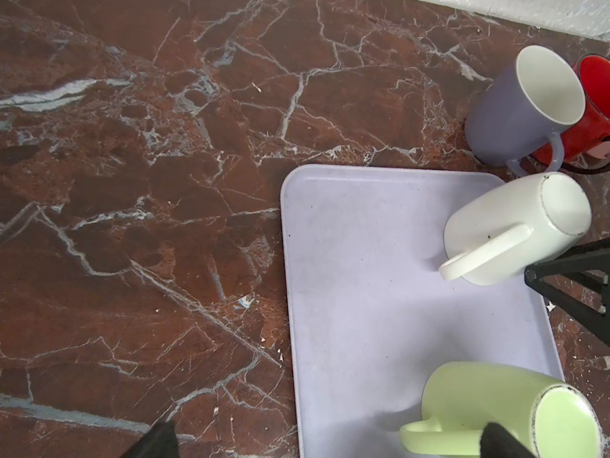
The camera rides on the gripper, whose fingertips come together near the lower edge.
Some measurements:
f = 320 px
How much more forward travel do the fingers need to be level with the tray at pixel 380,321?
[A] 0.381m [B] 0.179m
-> [B] 0.179m
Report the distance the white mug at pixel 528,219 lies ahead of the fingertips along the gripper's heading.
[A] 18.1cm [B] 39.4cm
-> [A] 18.1cm
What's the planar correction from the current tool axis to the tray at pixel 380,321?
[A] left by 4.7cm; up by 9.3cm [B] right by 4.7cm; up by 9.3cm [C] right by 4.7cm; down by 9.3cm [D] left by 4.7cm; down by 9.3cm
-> [C] right by 4.7cm; down by 9.3cm
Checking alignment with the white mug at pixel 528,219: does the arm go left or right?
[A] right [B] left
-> [A] right
